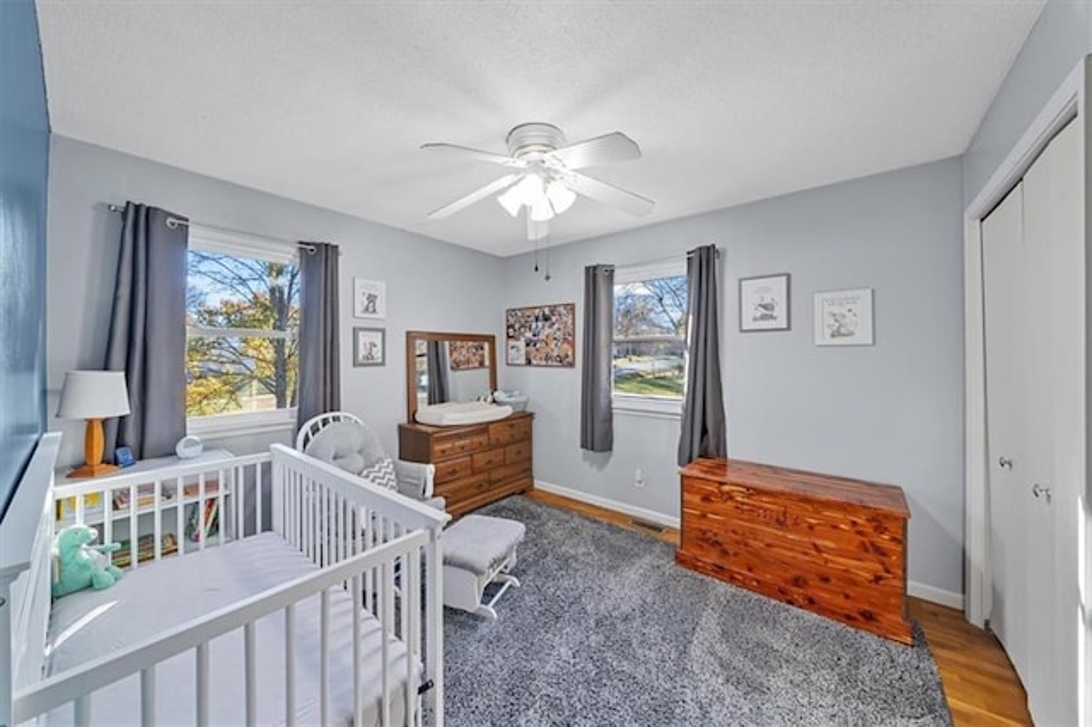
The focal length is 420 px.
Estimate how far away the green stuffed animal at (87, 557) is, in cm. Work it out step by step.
Edges: (74, 524), (74, 593)
True size ≈ 25.3 cm
Apparent size = 593 − 524 = 69 px
Distance = focal length × true size / apparent size = 420 × 25.3 / 69 = 154.0 cm
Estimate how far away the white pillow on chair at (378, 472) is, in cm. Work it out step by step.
Edges: (359, 475), (396, 475)
True size ≈ 23.6 cm
Apparent size = 396 − 359 = 37 px
Distance = focal length × true size / apparent size = 420 × 23.6 / 37 = 267.9 cm
